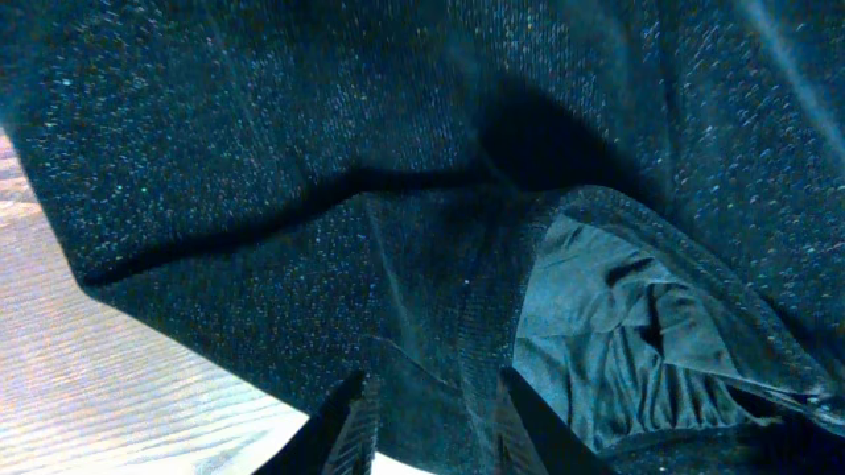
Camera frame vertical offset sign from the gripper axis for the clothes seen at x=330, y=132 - up
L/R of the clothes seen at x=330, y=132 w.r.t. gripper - left
